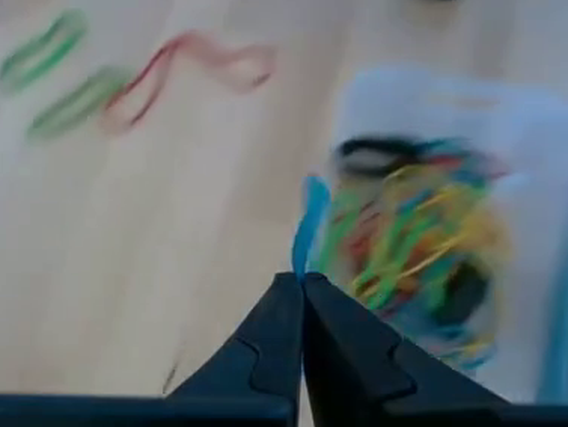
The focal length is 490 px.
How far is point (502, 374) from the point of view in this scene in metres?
0.333

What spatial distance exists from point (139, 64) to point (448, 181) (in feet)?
0.786

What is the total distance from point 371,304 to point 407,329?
32 mm

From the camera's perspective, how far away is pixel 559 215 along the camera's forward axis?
1.189 ft

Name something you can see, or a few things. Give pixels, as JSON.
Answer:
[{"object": "teal rubber band", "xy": [311, 222]}]

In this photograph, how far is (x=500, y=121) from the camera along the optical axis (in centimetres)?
37.7

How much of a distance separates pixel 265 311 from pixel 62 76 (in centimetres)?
34.3

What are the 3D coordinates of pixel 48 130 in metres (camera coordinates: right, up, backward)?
(-0.175, 0.062, -0.348)

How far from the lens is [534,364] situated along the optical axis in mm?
336

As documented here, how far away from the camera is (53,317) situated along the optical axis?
0.318 metres

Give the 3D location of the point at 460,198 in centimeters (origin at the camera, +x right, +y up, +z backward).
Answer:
(11.2, 1.0, -32.5)

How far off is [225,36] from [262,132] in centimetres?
8.5

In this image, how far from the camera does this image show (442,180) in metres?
0.324

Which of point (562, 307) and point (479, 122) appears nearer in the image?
point (562, 307)

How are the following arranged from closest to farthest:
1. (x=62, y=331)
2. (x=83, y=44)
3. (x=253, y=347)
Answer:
(x=253, y=347) → (x=62, y=331) → (x=83, y=44)

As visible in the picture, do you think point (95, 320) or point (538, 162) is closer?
point (95, 320)

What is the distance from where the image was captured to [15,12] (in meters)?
0.368

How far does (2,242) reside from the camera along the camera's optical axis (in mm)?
326
